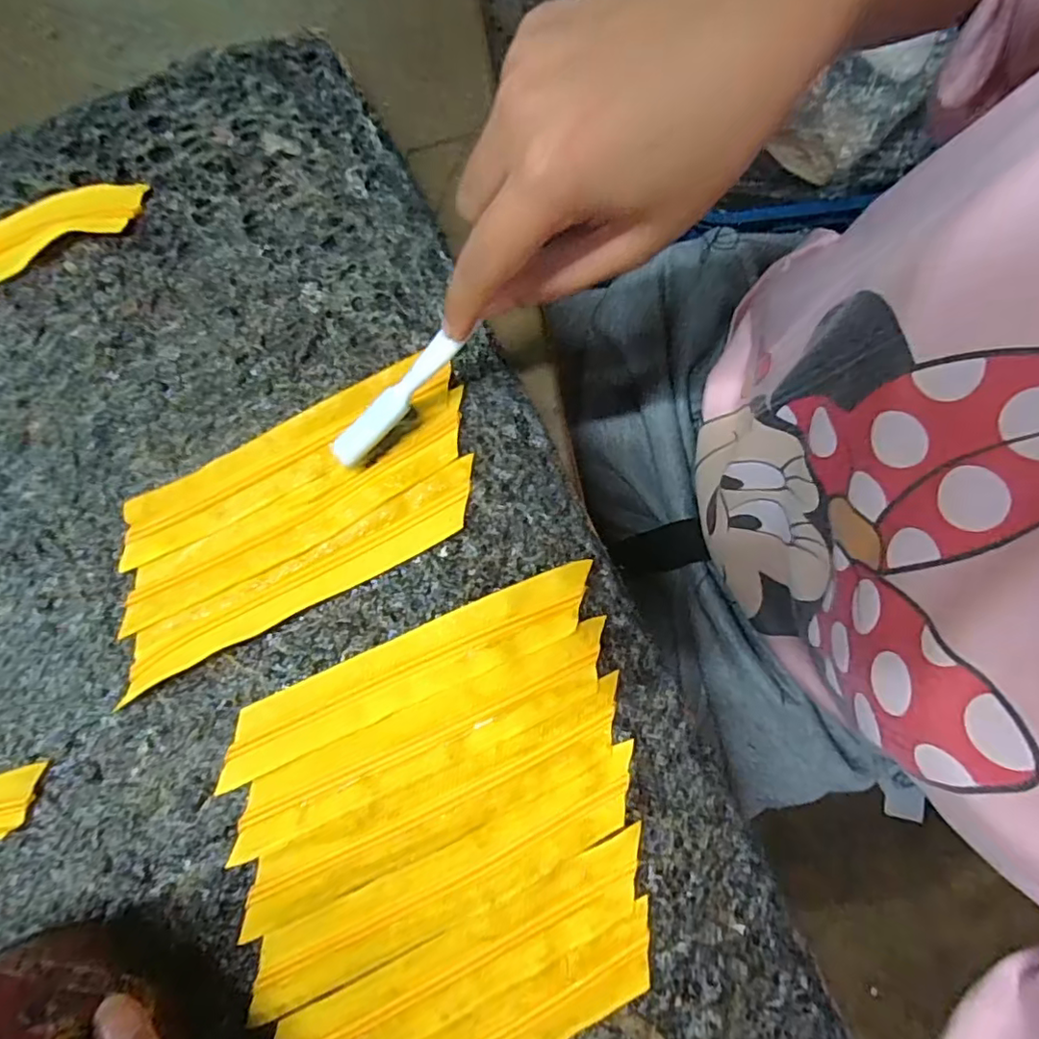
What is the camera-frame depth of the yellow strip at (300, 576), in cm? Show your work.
Edges: (130, 675), (469, 490)
Physical size across the line of sight ≈ 17.1 cm
Apparent size = √((469 - 130)² + (675 - 490)²) = 386 px
Focal length ≈ 580 px
Distance = focal length · physical size / apparent size = 580 · 17.1 / 386 = 25.7 cm
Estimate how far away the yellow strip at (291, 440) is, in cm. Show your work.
Edges: (122, 513), (413, 363)
Physical size across the line of sight ≈ 15.1 cm
Apparent size = √((413 - 122)² + (513 - 363)²) = 327 px
Distance = focal length · physical size / apparent size = 580 · 15.1 / 327 = 26.8 cm
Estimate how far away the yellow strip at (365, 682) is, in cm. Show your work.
Edges: (227, 755), (587, 579)
Physical size across the line of sight ≈ 17.4 cm
Apparent size = √((587 - 227)² + (755 - 579)²) = 401 px
Distance = focal length · physical size / apparent size = 580 · 17.4 / 401 = 25.2 cm
